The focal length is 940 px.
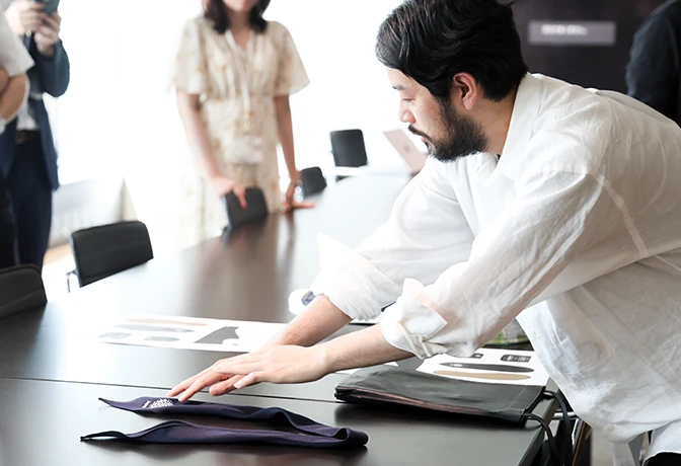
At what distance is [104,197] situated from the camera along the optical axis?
6391 mm

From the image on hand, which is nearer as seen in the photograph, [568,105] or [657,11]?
[568,105]

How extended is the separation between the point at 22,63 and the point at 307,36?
4752 mm

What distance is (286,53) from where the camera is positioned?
4.17 meters

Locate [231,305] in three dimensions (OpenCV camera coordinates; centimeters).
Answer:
(-28, 18, 238)

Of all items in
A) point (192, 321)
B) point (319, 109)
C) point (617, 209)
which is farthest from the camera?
point (319, 109)

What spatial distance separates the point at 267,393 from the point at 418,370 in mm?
315

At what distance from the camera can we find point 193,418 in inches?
60.7

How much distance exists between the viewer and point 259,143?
412cm

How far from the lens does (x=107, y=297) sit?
2441 millimetres

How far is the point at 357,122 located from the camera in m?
8.70

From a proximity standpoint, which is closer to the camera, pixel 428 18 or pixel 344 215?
pixel 428 18

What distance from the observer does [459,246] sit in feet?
6.09

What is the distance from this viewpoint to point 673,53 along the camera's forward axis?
148 inches

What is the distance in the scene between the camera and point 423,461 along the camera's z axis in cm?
138

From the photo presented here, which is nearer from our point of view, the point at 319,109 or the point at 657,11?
the point at 657,11

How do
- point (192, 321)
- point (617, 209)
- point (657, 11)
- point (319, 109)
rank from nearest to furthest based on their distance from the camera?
point (617, 209) → point (192, 321) → point (657, 11) → point (319, 109)

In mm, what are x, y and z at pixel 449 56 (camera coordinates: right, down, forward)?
(165, -268, 1421)

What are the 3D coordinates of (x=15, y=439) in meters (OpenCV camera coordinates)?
(-0.50, 0.32, 1.46)

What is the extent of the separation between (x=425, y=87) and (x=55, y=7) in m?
3.38

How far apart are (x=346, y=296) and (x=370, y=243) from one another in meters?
0.14

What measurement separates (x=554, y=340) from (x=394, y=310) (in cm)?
29

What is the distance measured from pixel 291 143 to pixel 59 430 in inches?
116
